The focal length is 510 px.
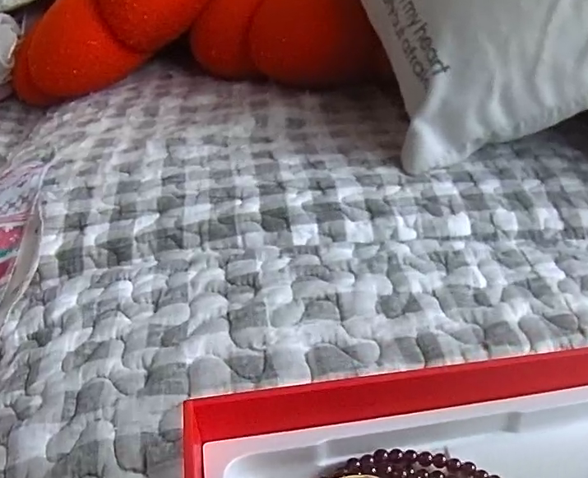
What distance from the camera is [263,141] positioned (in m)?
0.47

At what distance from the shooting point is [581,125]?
0.51 metres

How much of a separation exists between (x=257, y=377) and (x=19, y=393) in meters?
0.10

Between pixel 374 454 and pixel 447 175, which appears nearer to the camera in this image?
pixel 374 454

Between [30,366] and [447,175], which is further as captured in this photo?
[447,175]

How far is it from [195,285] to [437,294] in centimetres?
11.3

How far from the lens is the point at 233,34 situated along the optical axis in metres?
0.59

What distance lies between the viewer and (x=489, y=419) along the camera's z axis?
0.15 m

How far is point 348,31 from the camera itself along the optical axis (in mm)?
519

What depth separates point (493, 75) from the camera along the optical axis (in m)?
0.37

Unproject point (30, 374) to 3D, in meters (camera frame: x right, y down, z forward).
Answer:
(-0.116, 0.054, 0.243)

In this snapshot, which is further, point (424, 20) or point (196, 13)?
point (196, 13)

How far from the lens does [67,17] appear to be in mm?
580

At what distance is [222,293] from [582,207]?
24.7cm

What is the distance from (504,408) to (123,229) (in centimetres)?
27.2

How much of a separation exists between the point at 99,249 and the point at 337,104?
28.0 cm

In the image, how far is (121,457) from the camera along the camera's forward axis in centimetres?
19.7

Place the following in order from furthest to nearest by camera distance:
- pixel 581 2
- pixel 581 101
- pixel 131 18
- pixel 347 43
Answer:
pixel 131 18
pixel 347 43
pixel 581 101
pixel 581 2

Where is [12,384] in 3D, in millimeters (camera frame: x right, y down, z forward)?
(-125, 58, 242)

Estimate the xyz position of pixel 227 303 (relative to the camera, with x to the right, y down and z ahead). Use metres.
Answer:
(-0.030, 0.028, 0.269)

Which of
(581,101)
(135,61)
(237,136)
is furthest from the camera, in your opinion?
(135,61)

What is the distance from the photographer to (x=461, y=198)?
381 millimetres

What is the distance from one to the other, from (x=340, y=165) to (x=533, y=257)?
6.41 inches
